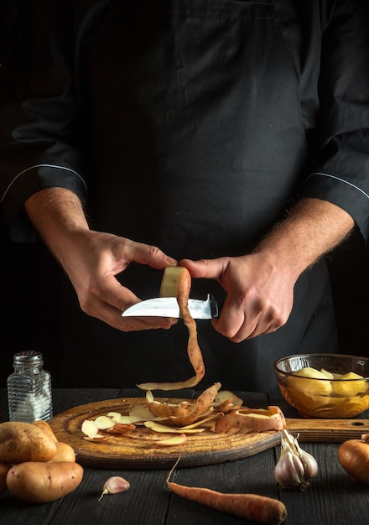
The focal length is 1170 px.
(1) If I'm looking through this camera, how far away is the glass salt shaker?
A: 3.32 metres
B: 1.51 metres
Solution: B
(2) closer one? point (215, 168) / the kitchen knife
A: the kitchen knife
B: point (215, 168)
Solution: A
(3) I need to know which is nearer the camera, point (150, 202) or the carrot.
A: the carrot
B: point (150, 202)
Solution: A
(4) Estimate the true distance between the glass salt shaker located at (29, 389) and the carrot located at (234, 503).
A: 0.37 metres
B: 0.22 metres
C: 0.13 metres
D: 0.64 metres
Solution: A
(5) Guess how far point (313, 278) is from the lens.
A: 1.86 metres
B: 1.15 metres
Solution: A
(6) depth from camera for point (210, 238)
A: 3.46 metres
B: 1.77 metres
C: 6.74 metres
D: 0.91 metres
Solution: B
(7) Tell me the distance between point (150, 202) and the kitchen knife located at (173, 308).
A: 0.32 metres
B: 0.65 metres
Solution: A
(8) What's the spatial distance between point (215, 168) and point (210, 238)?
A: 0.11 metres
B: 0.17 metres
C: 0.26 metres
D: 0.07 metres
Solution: A
